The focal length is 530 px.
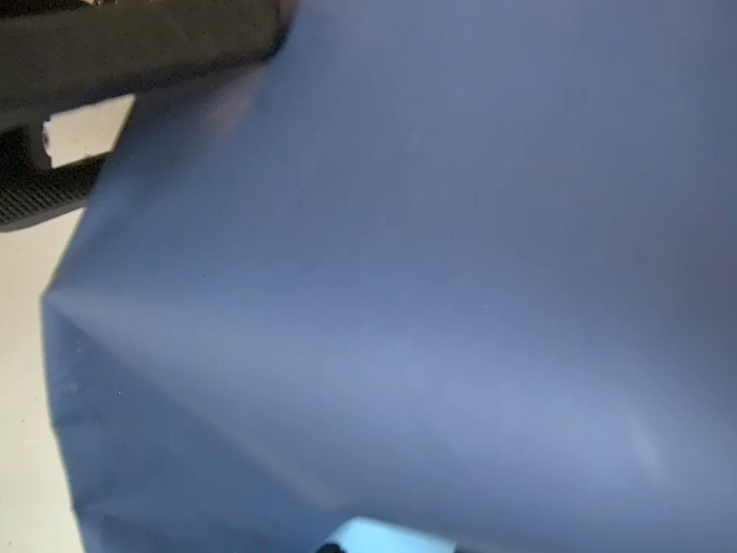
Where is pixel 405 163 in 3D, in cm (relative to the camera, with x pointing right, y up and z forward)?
(0.5, 1.2, 5.9)

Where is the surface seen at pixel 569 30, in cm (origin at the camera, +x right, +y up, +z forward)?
(2.0, 2.3, 4.8)

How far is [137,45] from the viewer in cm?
8.7

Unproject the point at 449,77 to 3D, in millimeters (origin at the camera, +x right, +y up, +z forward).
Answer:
(9, 20, 58)

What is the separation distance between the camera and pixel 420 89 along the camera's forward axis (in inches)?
2.40

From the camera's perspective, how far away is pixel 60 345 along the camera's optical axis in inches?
4.39

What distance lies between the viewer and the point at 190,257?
0.083m

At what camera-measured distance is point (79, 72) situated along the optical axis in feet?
0.282

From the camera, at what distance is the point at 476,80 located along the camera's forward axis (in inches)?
2.16

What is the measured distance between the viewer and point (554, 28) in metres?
0.050

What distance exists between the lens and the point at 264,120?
0.084 metres

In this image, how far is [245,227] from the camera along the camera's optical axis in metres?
0.077
